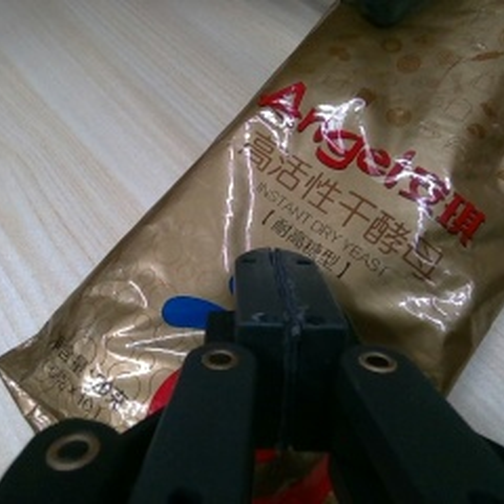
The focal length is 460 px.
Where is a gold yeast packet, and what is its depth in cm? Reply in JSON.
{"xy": [370, 198], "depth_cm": 11.0}
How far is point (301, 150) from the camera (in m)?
0.117
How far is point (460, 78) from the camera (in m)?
0.119
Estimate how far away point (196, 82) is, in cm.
16.2
